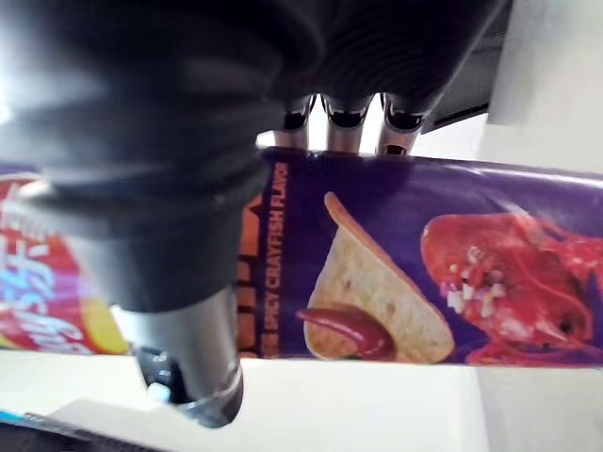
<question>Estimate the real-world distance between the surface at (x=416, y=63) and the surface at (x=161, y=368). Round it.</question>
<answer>Roughly 4 inches</answer>
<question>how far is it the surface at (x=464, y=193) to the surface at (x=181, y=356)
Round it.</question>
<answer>Roughly 3 inches</answer>
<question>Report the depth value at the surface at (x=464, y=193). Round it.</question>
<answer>Roughly 3 inches</answer>
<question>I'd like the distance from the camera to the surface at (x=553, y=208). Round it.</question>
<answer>Roughly 3 inches</answer>
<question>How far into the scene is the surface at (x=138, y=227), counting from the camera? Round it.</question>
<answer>Roughly 2 inches</answer>
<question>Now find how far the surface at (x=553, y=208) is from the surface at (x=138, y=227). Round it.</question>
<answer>Roughly 4 inches</answer>
